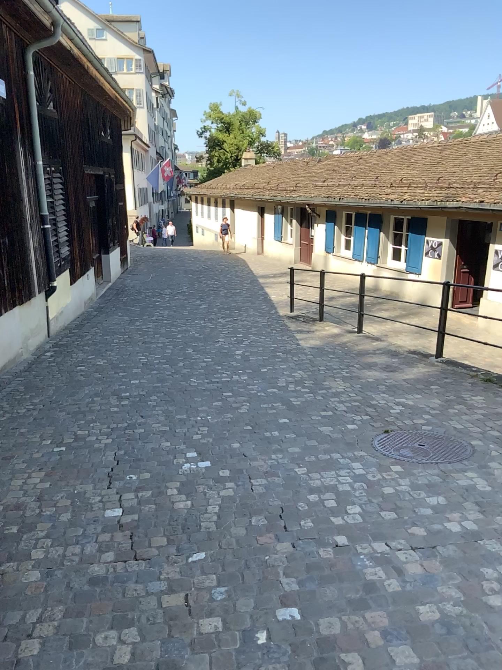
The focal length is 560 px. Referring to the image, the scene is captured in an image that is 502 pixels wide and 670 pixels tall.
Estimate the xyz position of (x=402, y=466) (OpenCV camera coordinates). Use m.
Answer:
(1.03, 0.91, 3.81)

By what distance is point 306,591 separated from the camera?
2480mm

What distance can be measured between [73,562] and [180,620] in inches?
28.9

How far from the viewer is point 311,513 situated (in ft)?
10.5

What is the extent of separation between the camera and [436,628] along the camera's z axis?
7.31ft

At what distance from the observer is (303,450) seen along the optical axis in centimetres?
414

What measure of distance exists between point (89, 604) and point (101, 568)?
0.27m

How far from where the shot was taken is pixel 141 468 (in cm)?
389

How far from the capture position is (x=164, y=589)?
255 cm

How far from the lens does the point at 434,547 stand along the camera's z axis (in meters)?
2.80

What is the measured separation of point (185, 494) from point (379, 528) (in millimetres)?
1199

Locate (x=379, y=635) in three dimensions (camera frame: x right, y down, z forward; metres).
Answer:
(0.50, 1.19, 2.19)

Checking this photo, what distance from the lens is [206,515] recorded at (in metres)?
3.21

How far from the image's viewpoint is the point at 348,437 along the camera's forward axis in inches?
173

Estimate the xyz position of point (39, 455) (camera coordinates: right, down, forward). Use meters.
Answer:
(-1.60, 0.92, 4.19)
